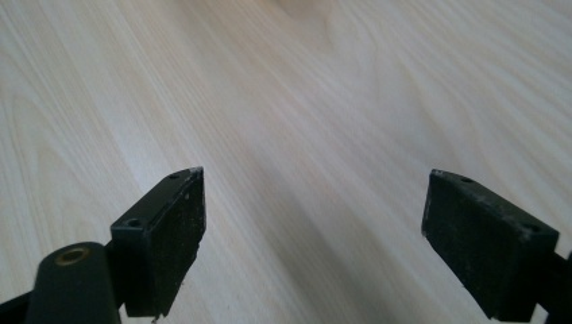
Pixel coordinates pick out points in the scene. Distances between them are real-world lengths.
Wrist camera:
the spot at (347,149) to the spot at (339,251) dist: 2 inches.
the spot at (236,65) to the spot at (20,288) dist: 6 inches.
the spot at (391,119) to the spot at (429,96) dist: 1 inch.
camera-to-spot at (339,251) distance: 5 inches.
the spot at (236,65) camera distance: 7 inches.
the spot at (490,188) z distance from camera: 5 inches.
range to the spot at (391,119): 6 inches.
